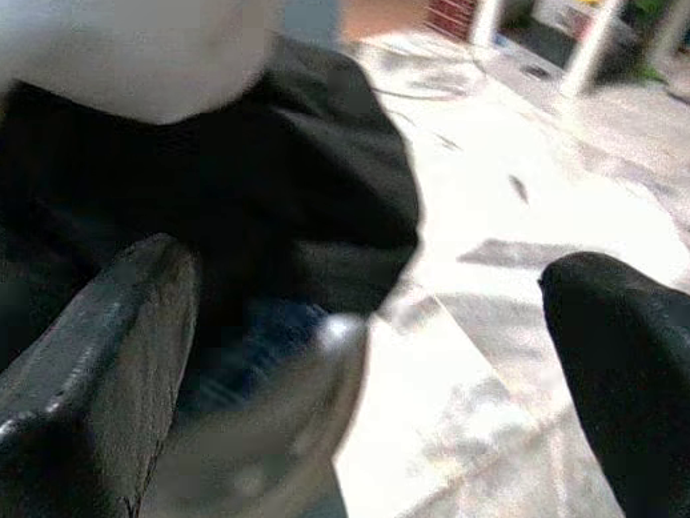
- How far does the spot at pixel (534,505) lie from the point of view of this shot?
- It's roughly 780 millimetres from the lens.
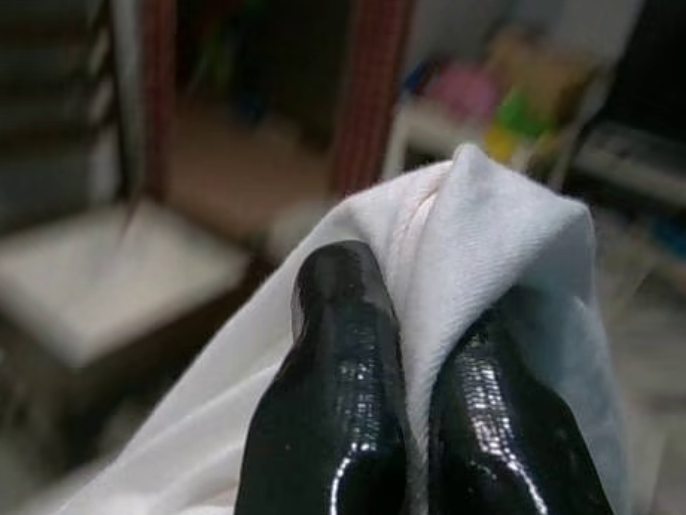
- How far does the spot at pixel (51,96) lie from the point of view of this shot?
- It's roughly 910 millimetres from the lens.
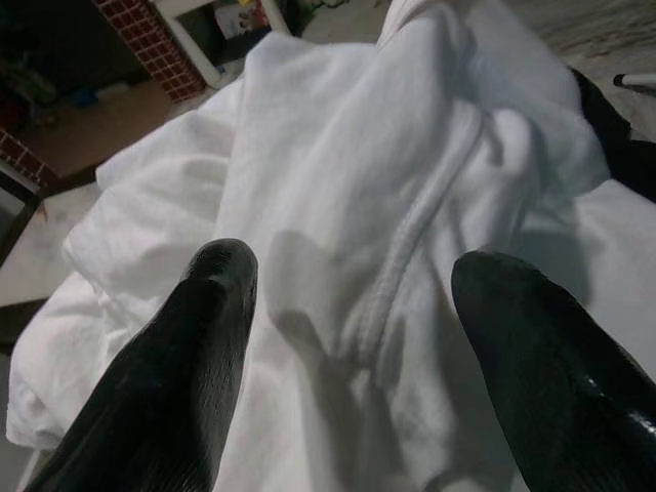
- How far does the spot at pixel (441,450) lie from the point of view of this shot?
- It's roughly 115 millimetres from the lens.
